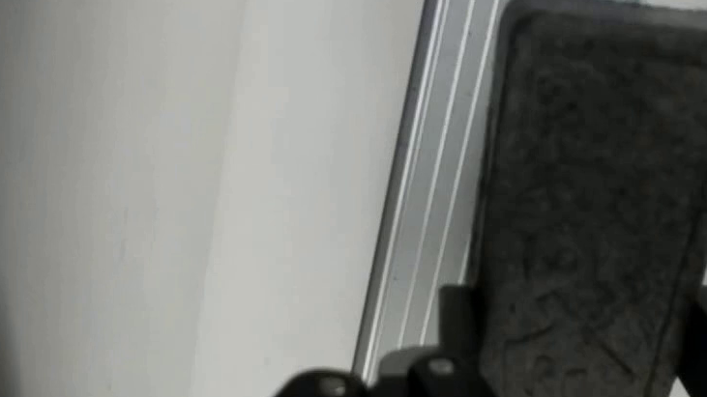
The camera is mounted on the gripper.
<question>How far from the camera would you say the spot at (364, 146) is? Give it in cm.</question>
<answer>36.5 centimetres.</answer>
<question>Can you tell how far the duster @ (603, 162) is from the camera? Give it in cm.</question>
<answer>14.9 centimetres.</answer>
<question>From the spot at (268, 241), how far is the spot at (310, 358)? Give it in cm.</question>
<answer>7.8 centimetres.</answer>
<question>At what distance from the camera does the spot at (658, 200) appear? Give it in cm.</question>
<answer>14.8 centimetres.</answer>
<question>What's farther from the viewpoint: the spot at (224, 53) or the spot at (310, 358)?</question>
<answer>The spot at (224, 53).</answer>
